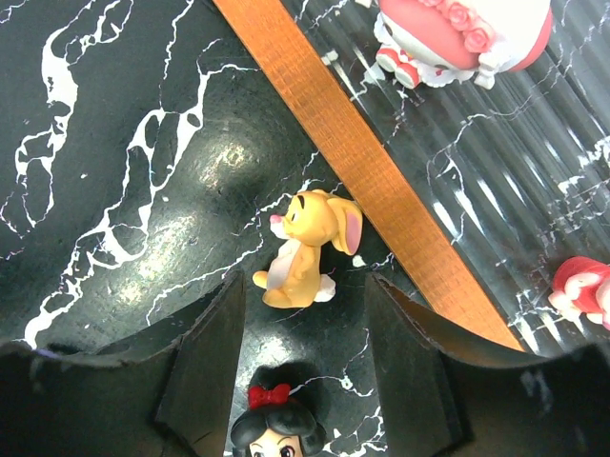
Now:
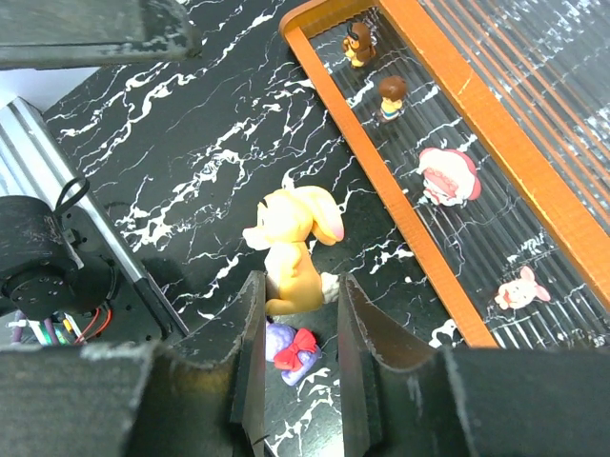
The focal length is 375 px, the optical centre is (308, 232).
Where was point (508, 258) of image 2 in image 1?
[560, 185]
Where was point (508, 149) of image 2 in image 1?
out of view
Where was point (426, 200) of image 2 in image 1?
[382, 75]
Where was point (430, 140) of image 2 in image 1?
out of view
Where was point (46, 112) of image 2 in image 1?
out of view
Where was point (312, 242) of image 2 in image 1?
[144, 209]
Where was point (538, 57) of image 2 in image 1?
out of view
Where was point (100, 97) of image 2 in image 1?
out of view
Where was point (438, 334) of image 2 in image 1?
hidden
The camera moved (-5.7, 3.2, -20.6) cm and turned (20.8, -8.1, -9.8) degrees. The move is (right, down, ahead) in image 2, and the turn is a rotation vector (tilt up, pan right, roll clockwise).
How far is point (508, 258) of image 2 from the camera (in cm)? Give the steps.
Same point in image 1: (560, 185)
Lens distortion: small
Without the rotation = (560, 185) rotated by (-20.8, 8.1, 9.8) degrees = (653, 382)
Shift in x = 653 - 508 = 145 px
Pixels from centre = 653 - 308 = 345 px
Depth = (focal length × move right - pixels from centre × move ahead) / shift = (375 × (-5.7) - 345 × (-20.6)) / 145 = (-2137.5 - (-7107)) / 145 = 4969.5 / 145 = 34.3 cm
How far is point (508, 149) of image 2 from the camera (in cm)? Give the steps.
Same point in image 1: out of view, so can't triangulate
Estimated depth ≈ 21.2 cm
